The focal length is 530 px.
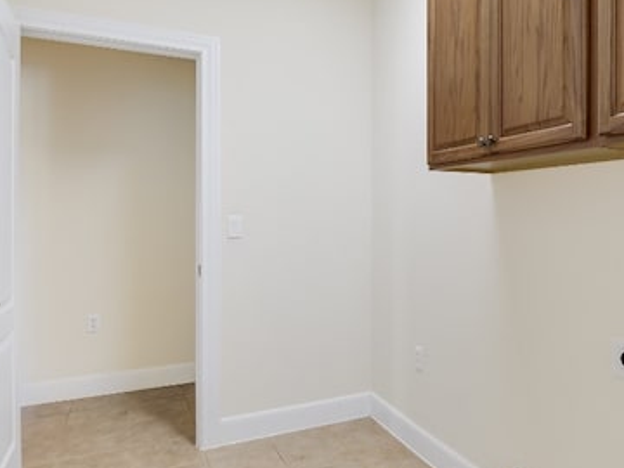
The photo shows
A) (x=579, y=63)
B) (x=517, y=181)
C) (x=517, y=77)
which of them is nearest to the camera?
(x=579, y=63)

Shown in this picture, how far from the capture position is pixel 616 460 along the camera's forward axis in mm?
1540

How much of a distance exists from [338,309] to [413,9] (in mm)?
1707

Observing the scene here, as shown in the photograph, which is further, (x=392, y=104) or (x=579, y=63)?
(x=392, y=104)

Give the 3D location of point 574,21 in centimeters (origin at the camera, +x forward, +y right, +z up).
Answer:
(125, 67, 55)

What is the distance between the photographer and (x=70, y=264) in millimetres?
3759

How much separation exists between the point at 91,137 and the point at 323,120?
1690 mm

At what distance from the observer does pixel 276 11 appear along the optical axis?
9.59 feet

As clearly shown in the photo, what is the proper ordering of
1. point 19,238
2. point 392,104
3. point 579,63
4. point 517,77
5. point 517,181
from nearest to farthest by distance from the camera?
1. point 579,63
2. point 517,77
3. point 517,181
4. point 392,104
5. point 19,238

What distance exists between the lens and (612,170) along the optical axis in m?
1.51

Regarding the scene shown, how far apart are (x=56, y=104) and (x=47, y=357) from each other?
1.64 m

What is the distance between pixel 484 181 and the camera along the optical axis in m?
2.11

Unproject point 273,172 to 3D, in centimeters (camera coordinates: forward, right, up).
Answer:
(295, -20, 34)

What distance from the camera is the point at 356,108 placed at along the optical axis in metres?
3.08

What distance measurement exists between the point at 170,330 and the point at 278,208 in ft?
4.99

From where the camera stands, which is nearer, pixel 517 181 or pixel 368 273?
pixel 517 181

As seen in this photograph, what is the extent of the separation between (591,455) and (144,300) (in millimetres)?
3085

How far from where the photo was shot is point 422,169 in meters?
2.59

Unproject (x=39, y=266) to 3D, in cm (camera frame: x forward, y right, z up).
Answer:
(370, -172, -20)

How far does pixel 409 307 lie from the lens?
9.02 feet

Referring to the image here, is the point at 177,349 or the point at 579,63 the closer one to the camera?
the point at 579,63

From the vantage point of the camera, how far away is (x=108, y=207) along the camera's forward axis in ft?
12.5

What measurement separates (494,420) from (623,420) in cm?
64
